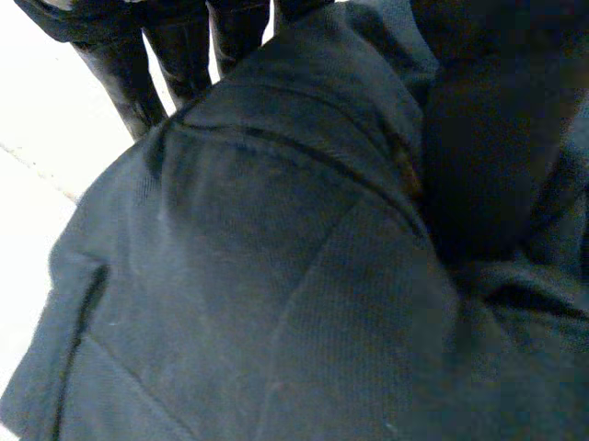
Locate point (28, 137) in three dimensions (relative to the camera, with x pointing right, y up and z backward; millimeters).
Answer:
(-306, 99, -411)

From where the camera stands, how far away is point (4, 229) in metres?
0.378

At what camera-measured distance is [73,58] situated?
40.7cm

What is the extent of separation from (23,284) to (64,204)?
0.096 metres

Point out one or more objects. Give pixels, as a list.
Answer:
- navy garment (259, 294)

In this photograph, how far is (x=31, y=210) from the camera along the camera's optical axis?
1.299 ft

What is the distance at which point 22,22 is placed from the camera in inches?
15.45

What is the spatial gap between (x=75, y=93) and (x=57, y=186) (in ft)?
0.362

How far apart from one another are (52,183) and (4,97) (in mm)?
103

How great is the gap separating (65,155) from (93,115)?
0.058 meters

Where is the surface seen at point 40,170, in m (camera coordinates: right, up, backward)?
(-0.299, 0.062, -0.419)

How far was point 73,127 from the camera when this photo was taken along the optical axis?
41.8 cm

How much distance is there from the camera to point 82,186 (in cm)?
42.9

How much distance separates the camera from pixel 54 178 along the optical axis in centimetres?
42.4

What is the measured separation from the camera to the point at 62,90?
1.345ft
